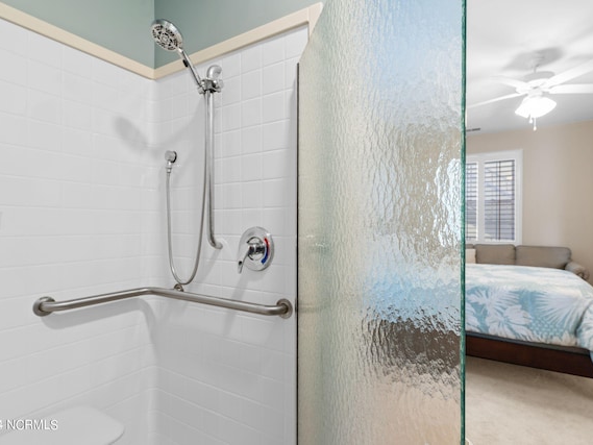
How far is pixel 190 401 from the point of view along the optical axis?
54.9 inches

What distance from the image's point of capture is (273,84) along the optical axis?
3.88 feet

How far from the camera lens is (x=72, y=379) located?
4.09 feet

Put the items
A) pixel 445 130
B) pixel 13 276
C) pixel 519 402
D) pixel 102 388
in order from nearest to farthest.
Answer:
pixel 445 130, pixel 13 276, pixel 102 388, pixel 519 402

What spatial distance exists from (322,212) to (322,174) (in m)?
0.10

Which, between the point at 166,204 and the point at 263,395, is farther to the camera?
the point at 166,204

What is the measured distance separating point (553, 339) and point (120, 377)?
8.65 feet

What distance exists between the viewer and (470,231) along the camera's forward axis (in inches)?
204

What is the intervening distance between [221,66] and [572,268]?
4674mm

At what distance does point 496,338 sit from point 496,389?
1.16 feet

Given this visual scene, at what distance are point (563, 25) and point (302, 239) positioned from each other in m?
2.70

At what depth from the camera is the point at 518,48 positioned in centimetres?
266

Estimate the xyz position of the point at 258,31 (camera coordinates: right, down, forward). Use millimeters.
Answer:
(-133, -679, 1189)

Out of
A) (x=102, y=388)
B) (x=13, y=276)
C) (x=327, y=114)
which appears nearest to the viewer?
(x=327, y=114)

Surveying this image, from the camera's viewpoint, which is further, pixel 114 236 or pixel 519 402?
pixel 519 402

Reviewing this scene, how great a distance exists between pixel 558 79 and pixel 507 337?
2247 mm

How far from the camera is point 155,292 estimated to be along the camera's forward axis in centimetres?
141

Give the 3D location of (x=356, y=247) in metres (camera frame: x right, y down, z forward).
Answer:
(0.13, 0.05, 0.70)

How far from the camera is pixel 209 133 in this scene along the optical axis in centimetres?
125

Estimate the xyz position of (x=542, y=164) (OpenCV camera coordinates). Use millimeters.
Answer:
(3436, -815, 4643)

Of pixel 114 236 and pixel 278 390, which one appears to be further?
pixel 114 236

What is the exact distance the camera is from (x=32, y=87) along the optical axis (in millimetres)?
1138

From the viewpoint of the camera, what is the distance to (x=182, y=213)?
1427 mm
